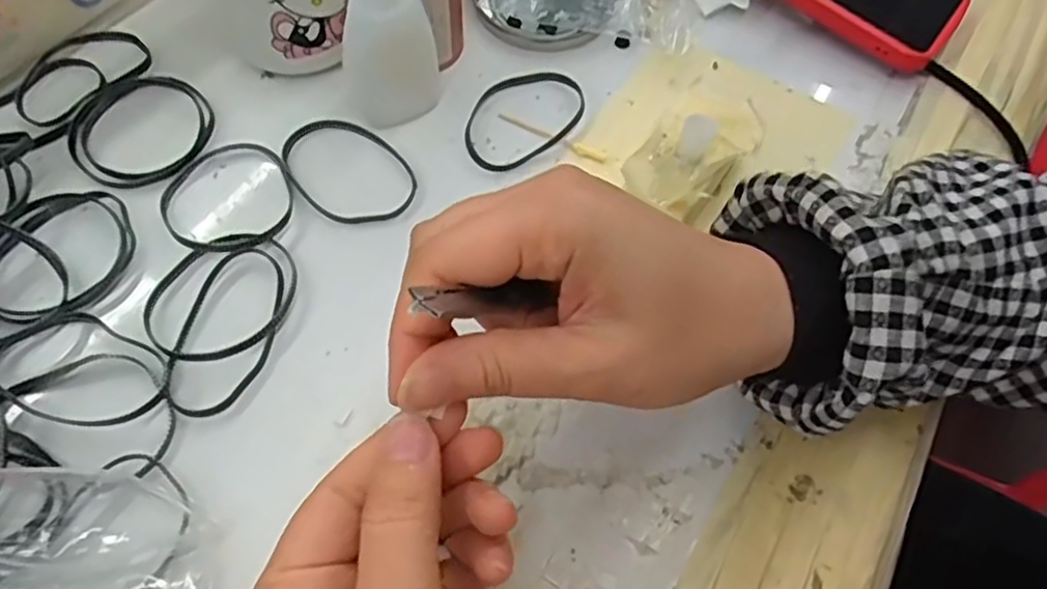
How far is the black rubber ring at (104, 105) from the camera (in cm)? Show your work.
Endpoints: (67, 132), (213, 132)
Actual span ≈ 6.9 cm
Apparent span = 213 - 67 = 146 px
Focal length ≈ 700 px
Depth = focal length · actual span / apparent span = 700 · 6.9 / 146 = 33.1 cm
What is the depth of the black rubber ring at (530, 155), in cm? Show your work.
Endpoints: (466, 150), (578, 83)
Actual span ≈ 6.5 cm
Apparent span = √((578 - 466)² + (150 - 83)²) = 131 px
Depth = focal length · actual span / apparent span = 700 · 6.5 / 131 = 34.7 cm
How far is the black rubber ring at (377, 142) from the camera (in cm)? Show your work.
Endpoints: (286, 172), (414, 172)
Actual span ≈ 6.0 cm
Apparent span = 414 - 286 = 128 px
Depth = focal length · actual span / apparent span = 700 · 6.0 / 128 = 32.8 cm
